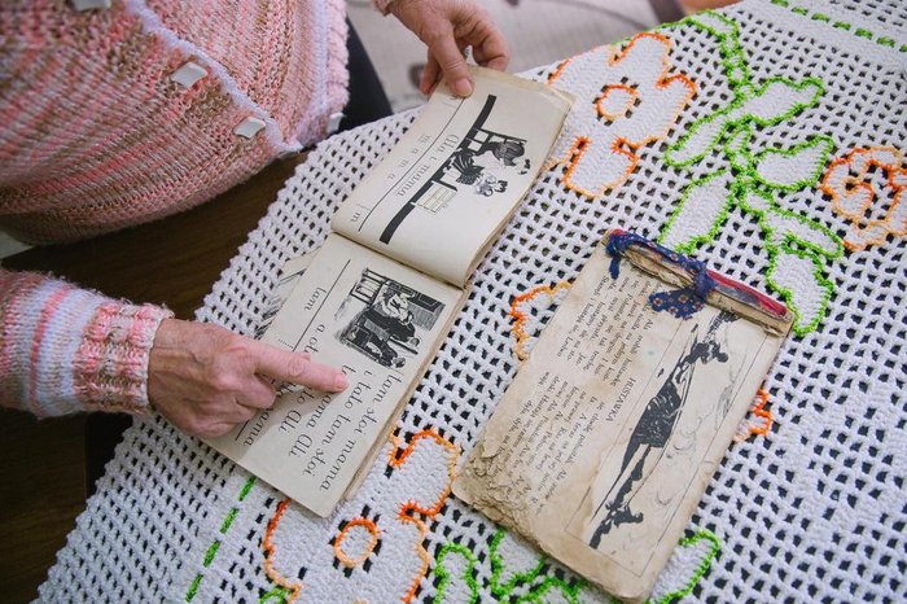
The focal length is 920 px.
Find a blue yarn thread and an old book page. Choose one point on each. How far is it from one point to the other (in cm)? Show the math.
Blue yarn thread: pixel (666, 298), depth ≈ 65.7 cm
Old book page: pixel (617, 425), depth ≈ 62.6 cm
Difference in the image plane ≈ 9.6 cm
Depth difference = 65.7 − 62.6 = 3.1 cm
Straight-line distance = √(difference in the image plane² + depth difference²) = √(9.6² + 3.1²) = 10.1 cm
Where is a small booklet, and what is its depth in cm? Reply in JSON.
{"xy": [393, 281], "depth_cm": 69.3}
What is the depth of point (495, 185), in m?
0.712
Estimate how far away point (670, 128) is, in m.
0.717
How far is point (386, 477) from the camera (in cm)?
65.2
